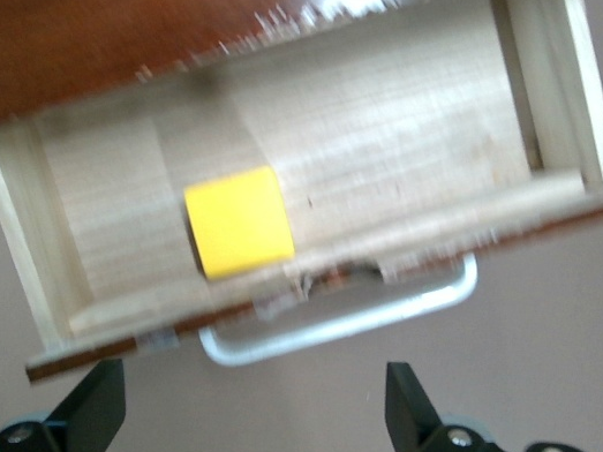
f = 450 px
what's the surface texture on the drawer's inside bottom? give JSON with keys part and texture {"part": "drawer bottom", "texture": "light wood grain"}
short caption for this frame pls Yellow block in an open drawer
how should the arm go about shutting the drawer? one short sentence Push its front panel steadily and squarely, keeping the fingers clear of the gap.
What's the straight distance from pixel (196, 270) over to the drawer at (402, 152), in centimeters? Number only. 15.0
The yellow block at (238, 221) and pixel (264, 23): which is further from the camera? yellow block at (238, 221)
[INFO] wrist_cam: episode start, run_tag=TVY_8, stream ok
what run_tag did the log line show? TVY_8
